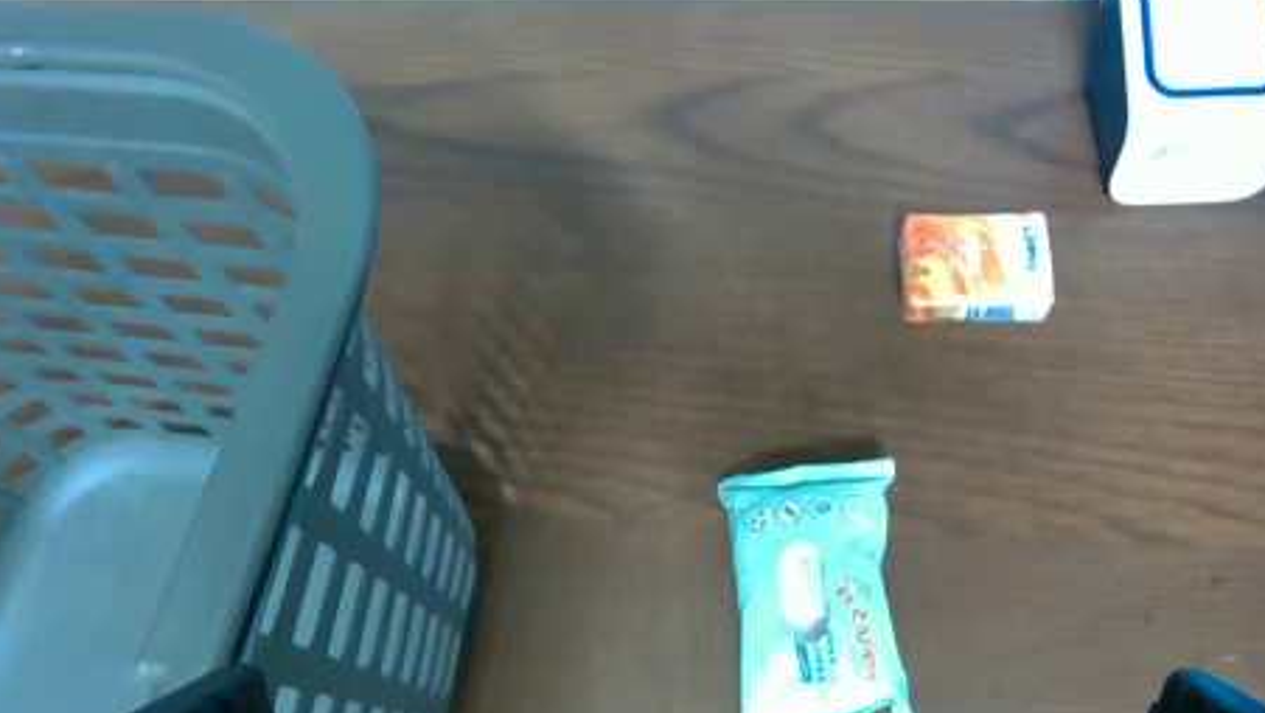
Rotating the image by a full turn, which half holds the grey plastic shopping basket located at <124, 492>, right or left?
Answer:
left
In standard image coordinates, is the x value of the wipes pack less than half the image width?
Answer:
no
